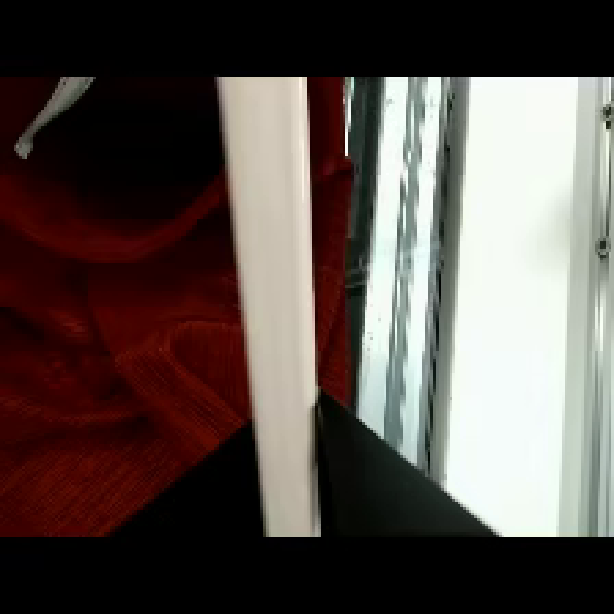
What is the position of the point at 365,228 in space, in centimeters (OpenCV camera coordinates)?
(3.7, -4.1, 30.9)

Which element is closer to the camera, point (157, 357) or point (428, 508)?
point (428, 508)

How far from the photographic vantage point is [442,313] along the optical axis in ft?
1.02

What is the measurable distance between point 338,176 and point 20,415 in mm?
159

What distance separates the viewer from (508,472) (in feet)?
1.02

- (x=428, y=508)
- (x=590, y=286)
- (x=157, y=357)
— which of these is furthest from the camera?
(x=590, y=286)

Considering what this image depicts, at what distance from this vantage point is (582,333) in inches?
12.78

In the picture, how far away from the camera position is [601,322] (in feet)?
1.07

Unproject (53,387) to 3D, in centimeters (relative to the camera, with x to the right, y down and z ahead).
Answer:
(-9.0, 2.7, 25.3)

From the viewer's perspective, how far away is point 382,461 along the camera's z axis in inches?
3.17

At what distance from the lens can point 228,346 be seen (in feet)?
0.80

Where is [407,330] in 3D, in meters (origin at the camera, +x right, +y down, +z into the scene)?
(0.056, 0.006, 0.309)

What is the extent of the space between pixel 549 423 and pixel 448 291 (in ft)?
0.27

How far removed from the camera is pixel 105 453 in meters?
0.26

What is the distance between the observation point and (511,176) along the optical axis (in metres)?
0.32

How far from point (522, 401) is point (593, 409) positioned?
3.9 cm

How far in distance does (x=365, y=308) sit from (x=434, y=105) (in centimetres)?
10.5

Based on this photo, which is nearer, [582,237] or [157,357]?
[157,357]

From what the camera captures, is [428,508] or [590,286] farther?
[590,286]

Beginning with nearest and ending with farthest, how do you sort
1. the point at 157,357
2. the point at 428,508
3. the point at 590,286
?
the point at 428,508, the point at 157,357, the point at 590,286

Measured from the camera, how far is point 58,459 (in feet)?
0.83

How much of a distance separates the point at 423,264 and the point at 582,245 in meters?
0.08

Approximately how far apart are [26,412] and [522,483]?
0.22 m
